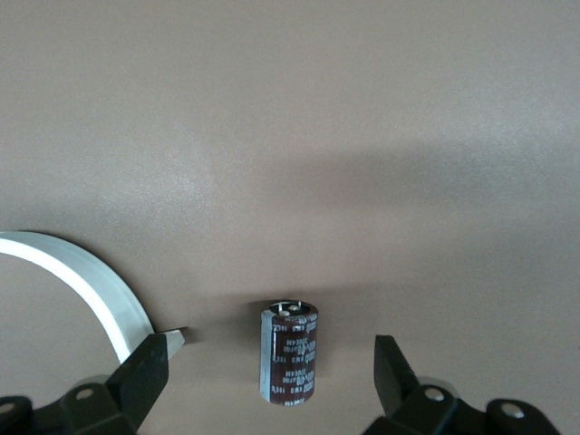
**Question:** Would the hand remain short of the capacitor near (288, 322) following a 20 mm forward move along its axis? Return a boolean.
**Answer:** false

